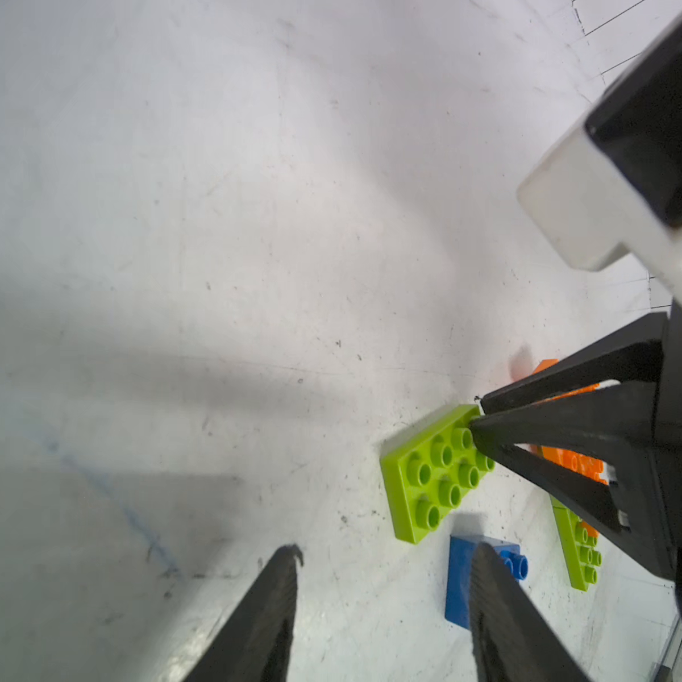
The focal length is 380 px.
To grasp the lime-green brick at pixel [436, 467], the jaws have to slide right.
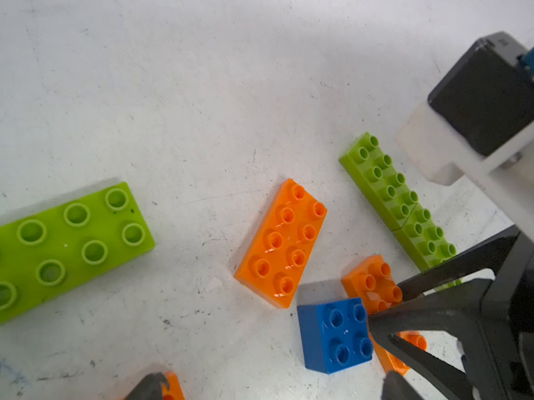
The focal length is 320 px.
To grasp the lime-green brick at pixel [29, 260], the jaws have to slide left.
